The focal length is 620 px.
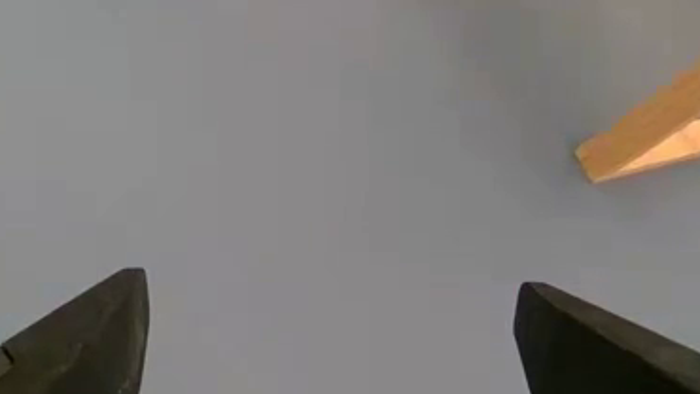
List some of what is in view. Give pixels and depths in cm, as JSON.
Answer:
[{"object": "bare mat", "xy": [239, 84], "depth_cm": 27.4}]

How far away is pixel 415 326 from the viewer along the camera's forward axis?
251mm

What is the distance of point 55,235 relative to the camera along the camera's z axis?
0.21 metres

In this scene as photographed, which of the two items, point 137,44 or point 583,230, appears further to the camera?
point 583,230

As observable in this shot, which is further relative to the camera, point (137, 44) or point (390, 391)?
point (137, 44)

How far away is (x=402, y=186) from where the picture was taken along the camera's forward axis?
0.28 m

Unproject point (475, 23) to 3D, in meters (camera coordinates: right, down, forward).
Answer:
(0.072, -0.101, 0.367)

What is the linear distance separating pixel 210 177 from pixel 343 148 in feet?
0.22

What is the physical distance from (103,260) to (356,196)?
111mm

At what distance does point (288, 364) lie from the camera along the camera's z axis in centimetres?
22.1

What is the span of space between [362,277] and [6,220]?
13.6 centimetres

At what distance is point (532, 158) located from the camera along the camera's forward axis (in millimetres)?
330

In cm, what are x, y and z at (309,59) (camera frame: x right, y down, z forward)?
(-2.1, -6.7, 29.9)

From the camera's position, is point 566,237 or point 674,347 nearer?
point 674,347

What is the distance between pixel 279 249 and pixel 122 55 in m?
0.11

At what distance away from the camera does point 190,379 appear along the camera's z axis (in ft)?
0.67

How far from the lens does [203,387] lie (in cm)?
20.4

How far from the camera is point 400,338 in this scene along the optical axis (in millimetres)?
245
